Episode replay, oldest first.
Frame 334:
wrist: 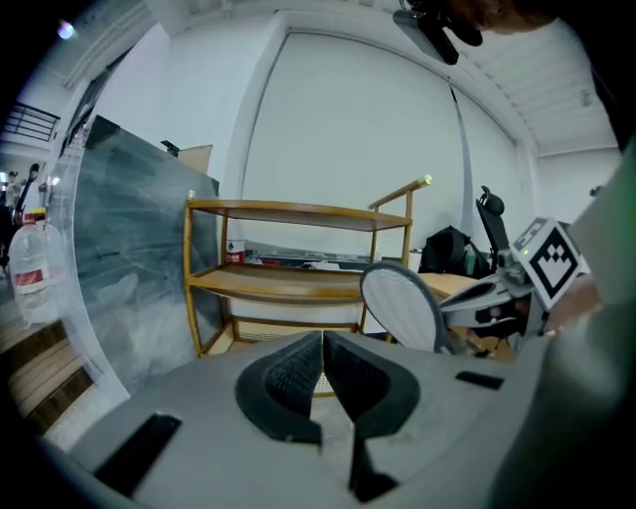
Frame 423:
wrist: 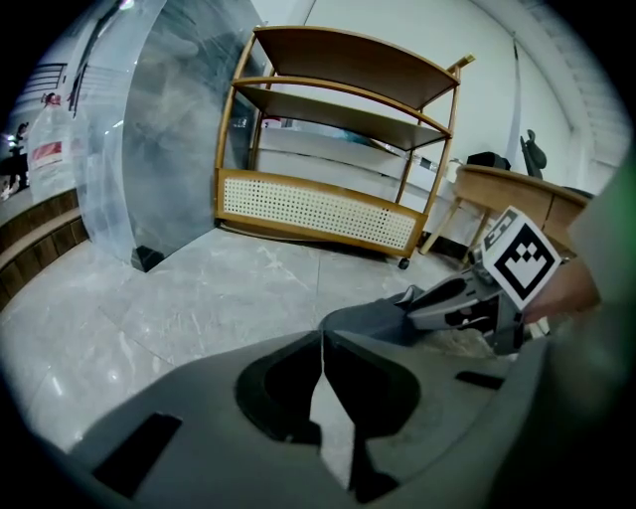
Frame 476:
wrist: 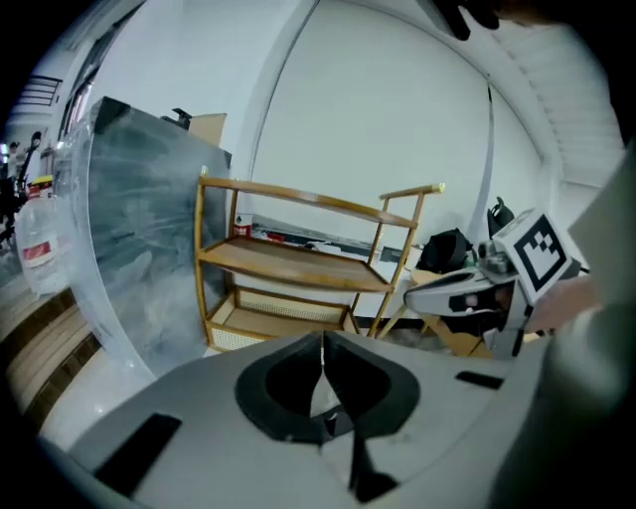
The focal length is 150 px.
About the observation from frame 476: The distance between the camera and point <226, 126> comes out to 47 centimeters.
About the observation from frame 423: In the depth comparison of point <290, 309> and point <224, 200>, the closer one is point <290, 309>.
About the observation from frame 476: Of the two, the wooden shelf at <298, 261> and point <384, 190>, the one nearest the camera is the wooden shelf at <298, 261>.
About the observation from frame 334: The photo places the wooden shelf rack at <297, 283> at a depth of 51 centimeters.
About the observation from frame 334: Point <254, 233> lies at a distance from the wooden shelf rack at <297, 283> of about 42 centimeters.
